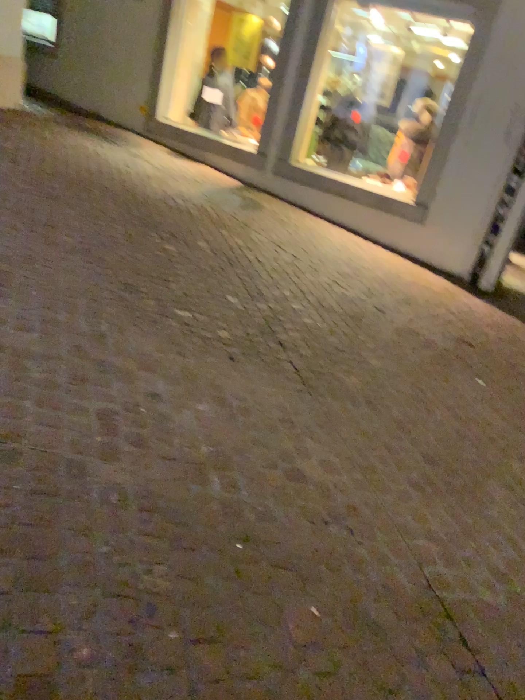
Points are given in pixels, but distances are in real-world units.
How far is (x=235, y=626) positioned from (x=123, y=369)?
1295mm

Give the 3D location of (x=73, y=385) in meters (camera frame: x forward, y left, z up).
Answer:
(2.30, 0.75, -0.17)

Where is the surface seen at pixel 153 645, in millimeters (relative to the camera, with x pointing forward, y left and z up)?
(1427, 267, -746)

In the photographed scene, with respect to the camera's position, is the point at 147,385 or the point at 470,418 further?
the point at 470,418

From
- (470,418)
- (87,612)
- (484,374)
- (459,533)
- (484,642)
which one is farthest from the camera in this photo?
(484,374)

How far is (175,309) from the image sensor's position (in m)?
3.37

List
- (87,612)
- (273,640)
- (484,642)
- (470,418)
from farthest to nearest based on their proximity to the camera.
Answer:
(470,418)
(484,642)
(273,640)
(87,612)

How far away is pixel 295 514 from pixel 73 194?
3.53 metres

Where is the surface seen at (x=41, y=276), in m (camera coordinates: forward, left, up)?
(3.10, 1.18, 0.35)

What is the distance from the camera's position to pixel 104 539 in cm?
167

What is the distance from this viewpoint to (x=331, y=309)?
440 cm

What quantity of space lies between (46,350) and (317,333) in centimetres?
189

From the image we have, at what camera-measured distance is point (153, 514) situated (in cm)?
183

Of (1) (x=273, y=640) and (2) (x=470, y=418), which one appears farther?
(2) (x=470, y=418)

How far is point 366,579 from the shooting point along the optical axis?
1.91m

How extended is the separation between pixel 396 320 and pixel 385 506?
2.60 meters

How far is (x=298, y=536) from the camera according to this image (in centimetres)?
199

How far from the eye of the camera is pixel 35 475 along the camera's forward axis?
1798mm

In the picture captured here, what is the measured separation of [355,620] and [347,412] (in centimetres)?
134

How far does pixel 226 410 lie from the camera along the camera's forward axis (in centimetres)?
255

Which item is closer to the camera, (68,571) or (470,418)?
(68,571)

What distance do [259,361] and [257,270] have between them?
162 cm

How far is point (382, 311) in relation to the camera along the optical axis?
480 cm
